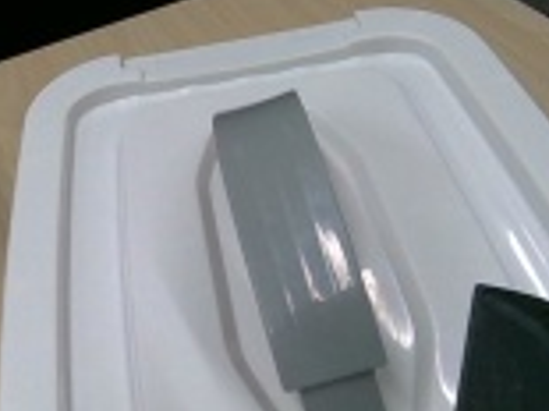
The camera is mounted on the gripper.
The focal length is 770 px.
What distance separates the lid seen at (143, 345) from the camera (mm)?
196 mm.
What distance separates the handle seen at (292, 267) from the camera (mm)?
180 mm.
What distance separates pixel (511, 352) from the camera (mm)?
95 mm.
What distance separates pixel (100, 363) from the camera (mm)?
194 mm.
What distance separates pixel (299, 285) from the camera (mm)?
178 mm.
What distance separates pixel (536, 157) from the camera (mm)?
243 mm.
